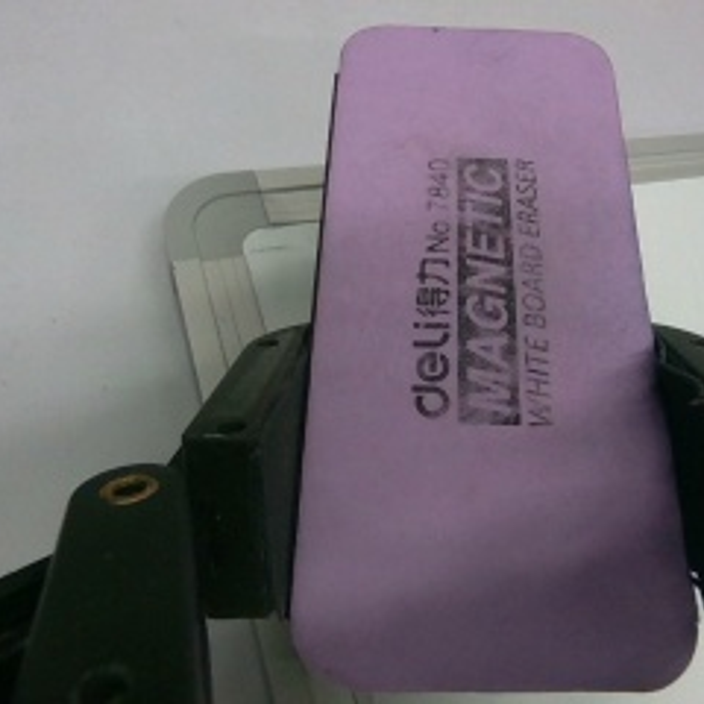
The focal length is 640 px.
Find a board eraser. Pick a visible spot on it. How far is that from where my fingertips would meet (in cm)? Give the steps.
Where the fingertips would meet: at (474, 388), depth ≈ 11.2 cm
Board eraser: at (491, 570), depth ≈ 7.7 cm
Ahead = object depth - fingertip depth = 7.7 - 11.2 = -3.5 cm
Right of the fingertips ≈ -0.1 cm
Down from the fingertips ≈ 2.0 cm
Distance = √(ahead² + right² + down²) = √((-3.5)² + (-0.1)² + 2.0²) = 4.0 cm
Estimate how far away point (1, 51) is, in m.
0.18
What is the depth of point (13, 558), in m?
0.12
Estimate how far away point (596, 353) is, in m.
0.09
